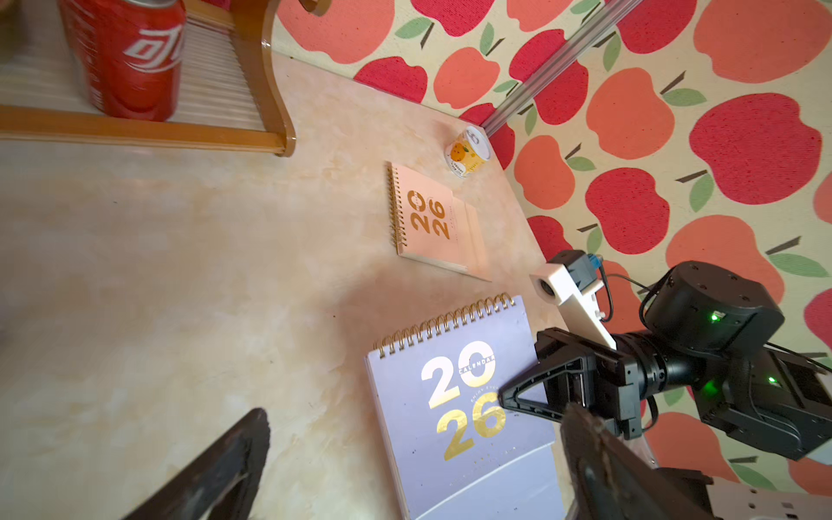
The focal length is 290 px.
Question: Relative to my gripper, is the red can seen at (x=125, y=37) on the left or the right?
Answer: left

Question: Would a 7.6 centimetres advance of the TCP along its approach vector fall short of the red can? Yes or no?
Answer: yes

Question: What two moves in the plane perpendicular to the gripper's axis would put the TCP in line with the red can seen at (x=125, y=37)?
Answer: 18.7 centimetres to the left and 12.2 centimetres up

